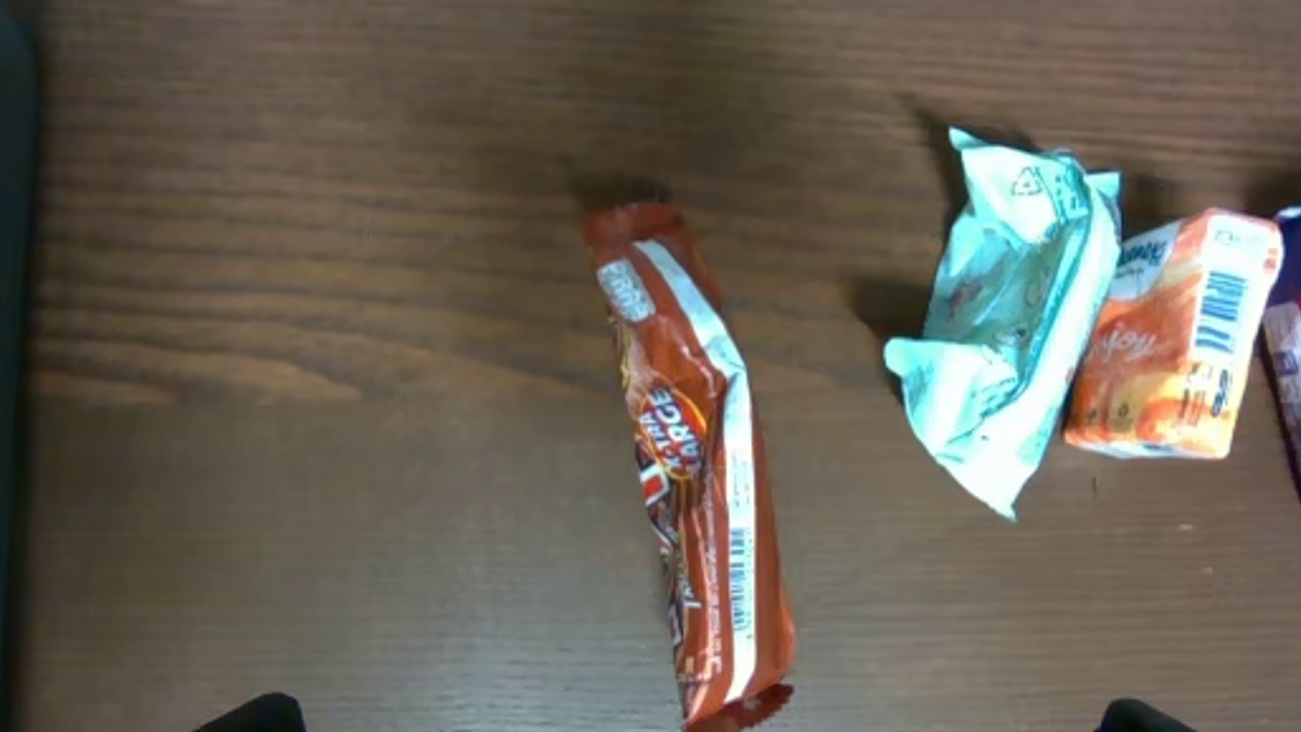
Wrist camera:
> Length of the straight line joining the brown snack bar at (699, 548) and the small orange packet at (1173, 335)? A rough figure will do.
~16 cm
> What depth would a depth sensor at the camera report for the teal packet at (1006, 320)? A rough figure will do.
~25 cm
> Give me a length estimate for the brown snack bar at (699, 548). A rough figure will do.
~18 cm
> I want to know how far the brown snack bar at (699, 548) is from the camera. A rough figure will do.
~25 cm
